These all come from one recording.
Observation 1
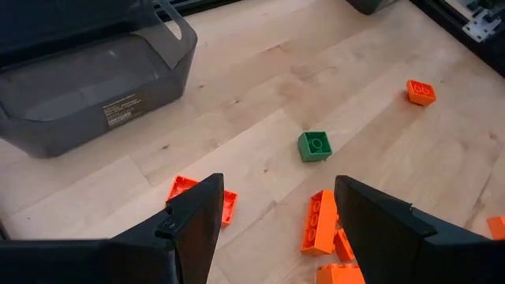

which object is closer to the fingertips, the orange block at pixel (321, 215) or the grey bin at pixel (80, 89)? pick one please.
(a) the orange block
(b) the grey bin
(a) the orange block
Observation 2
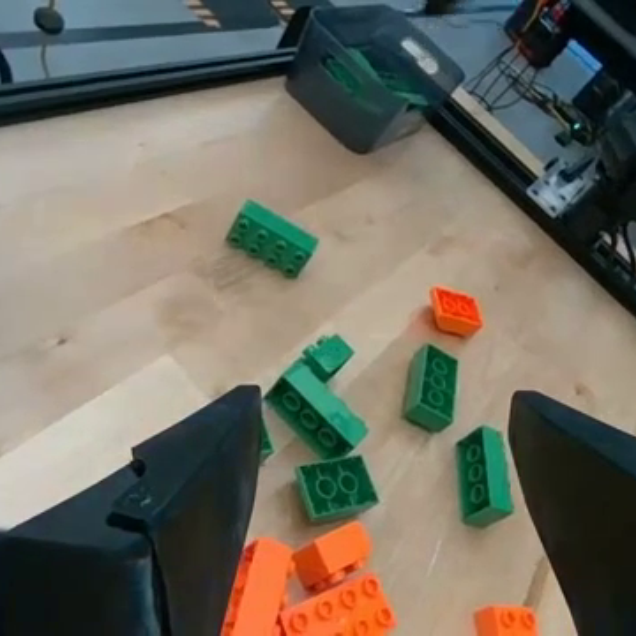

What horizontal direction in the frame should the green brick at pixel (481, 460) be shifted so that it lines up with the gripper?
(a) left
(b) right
(a) left
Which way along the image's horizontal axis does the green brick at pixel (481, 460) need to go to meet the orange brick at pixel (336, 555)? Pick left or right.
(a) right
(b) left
(b) left
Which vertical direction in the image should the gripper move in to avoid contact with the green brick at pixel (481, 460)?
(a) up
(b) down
(a) up
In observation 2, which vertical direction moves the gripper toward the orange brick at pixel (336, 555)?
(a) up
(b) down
(b) down
